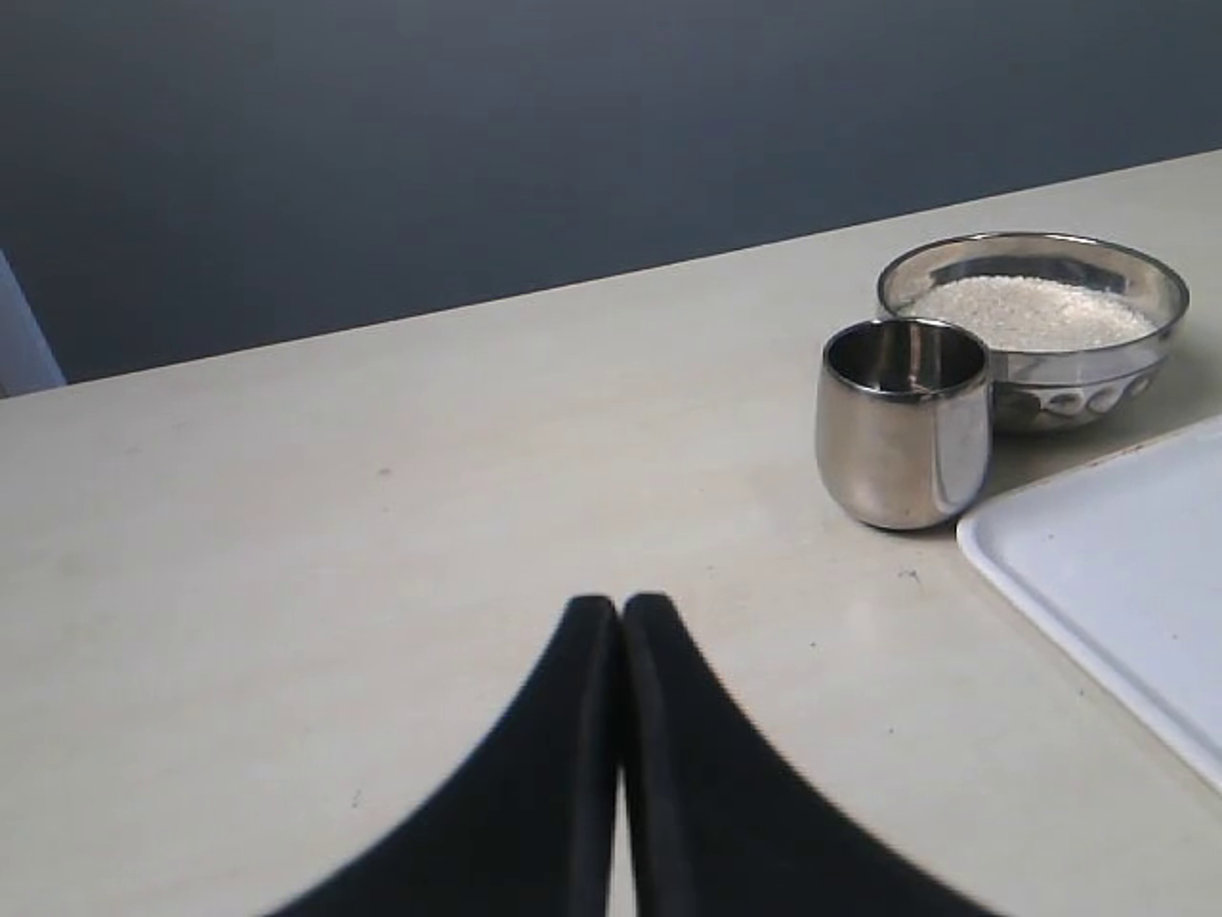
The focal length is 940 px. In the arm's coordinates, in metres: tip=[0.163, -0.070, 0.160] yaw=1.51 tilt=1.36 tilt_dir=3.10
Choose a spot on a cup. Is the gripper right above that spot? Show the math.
Cup: pixel (902, 423)
Where the gripper would land: below the image
Error right in the image ≈ 0.111 m
Error up in the image ≈ 0.252 m
Image right, in the arm's axes = (cos(yaw), sin(yaw)) = (cos(1.51), sin(1.51)) = (0.061, 0.998)
Image up, in the arm's axes = (-sin(yaw), cos(yaw)) = (-0.998, 0.061)
Move = error right · image right + error up · image up = 0.111 · (0.061, 0.998) + 0.252 · (-0.998, 0.061) = (-0.245, 0.126) m
New position = tip + move = (0.163, -0.070) + (-0.245, 0.126) = (-0.082, 0.056) m
Length of the move = √((-0.245)² + 0.126²) = 0.276 m
Lined up (within 0.02 m)? 0.276 ≥ 0.02, so no
